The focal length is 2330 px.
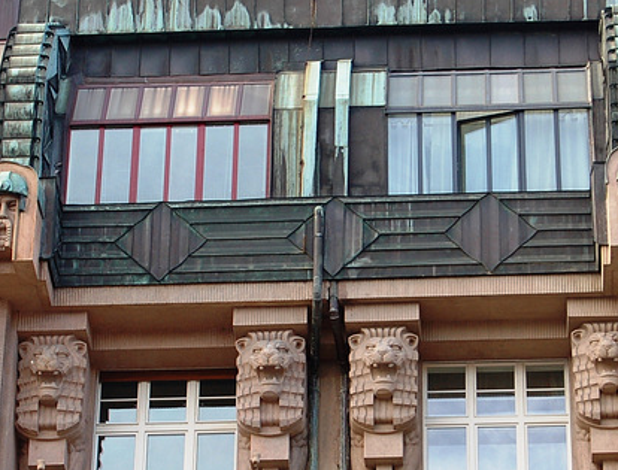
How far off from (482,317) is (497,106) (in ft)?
10.7

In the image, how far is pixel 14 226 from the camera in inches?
1145

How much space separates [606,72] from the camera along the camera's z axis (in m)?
30.9

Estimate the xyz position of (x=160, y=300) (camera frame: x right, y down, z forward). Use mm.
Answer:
(-1888, 835, 29620)

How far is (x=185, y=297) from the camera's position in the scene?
97.2 ft

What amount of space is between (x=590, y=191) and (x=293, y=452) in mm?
5026

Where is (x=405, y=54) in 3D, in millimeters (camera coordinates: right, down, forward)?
(1338, -2510, 32400)

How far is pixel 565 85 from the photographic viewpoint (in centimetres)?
3172

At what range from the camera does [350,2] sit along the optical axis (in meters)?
32.7

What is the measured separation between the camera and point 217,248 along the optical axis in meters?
29.9

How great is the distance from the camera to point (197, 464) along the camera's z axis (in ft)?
97.8

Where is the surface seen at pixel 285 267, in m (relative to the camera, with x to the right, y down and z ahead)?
(-0.29, 0.42, 29.69)

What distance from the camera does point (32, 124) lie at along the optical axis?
30.8 meters

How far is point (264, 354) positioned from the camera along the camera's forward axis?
29.3 meters

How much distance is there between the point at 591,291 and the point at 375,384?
9.72 feet

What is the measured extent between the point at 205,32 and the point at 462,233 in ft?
17.5

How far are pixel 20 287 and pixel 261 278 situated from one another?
3055 millimetres

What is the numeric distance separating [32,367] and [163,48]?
5.66 meters
